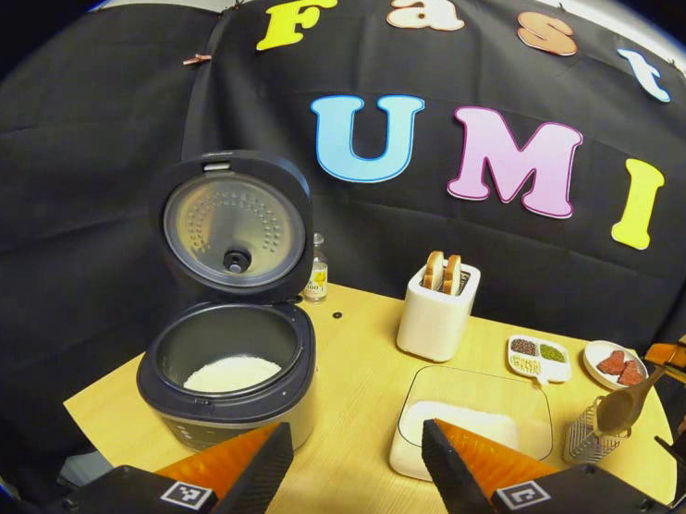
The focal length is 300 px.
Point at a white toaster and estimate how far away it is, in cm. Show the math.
Pixel: (438, 312)
Endpoints: (405, 299), (468, 317)
Span in the image = √((468 - 405)² + (317 - 299)²) = 66 px
Physical span ≈ 12.9 cm
Distance from the camera = focal length · physical span / span in the image = 300 · 12.9 / 66 = 58.6 cm
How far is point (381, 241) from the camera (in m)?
0.837
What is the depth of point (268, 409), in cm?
28.1
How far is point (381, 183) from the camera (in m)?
0.775
